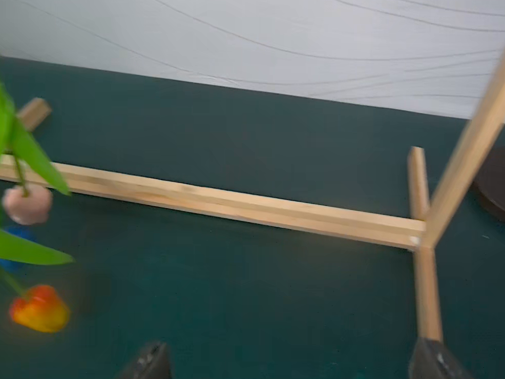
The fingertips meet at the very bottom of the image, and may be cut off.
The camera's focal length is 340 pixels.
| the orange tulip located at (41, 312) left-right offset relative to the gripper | Left: 24cm |
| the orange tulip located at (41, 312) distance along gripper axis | 18cm |
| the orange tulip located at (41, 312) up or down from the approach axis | Down |
